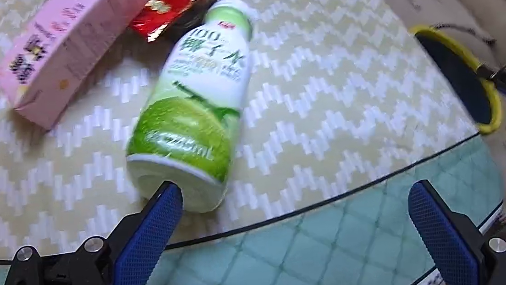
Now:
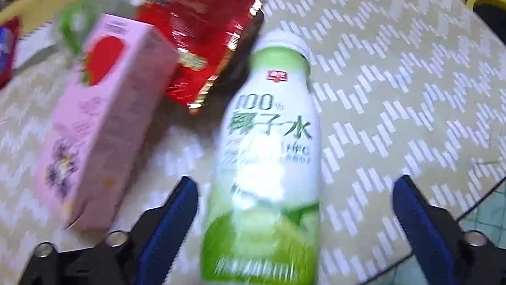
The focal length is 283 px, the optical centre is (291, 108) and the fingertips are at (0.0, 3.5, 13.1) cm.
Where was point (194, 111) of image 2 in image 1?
[150, 39]
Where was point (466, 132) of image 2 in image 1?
[382, 117]
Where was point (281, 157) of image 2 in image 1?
[217, 72]
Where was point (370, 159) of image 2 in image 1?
[289, 116]
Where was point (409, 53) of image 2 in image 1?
[340, 47]
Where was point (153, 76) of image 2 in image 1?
[126, 5]
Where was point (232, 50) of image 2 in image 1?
[194, 1]
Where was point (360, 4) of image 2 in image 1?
[308, 3]
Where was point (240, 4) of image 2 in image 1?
out of view
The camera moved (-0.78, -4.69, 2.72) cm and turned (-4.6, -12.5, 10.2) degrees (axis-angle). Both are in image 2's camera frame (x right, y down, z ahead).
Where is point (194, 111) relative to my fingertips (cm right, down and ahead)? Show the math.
In image 1: (150, 39)
Lens distortion: too large to triangulate
Estimated depth ≈ 15.1 cm
Right of the camera ≈ -5.4 cm
Down from the camera ≈ 0.2 cm
Offset = (right, down, depth) − fingertips = (-5.4, 0.2, 15.1) − (0.0, 3.5, 13.1) = (-5.4, -3.3, 2.0) cm
If I closed now, would that point be between the fingertips? no
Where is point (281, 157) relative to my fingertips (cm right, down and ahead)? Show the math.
In image 1: (217, 72)
Lens distortion: small
With the camera's turn undone = (217, 72) rotated by (4.6, 12.5, -10.2) degrees = (273, 58)
Parallax in y = 58 − 157 = -99 px
Pixels from centre = 58 − 108 = -50 px
Depth = (focal length × move down − pixels from centre × move ahead) ÷ parallax = (283 × (-4.69) − (-50) × 2.72) ÷ (-99) = (-1327.27 − (-136)) ÷ (-99) = -1191.27 ÷ (-99) = 12.0 cm
Right of the camera = (x − centre x) × depth ÷ focal length = (281 − 291) × 12.0 ÷ 283 = -0.4 cm
Down from the camera = (y − centre y) × depth ÷ focal length = (157 − 108) × 12.0 ÷ 283 = 2.1 cm
Offset = (right, down, depth) − fingertips = (-0.4, 2.1, 12.0) − (0.0, 3.5, 13.1) = (-0.4, -1.4, -1.1) cm
If I closed now, would that point be between the fingertips? maybe
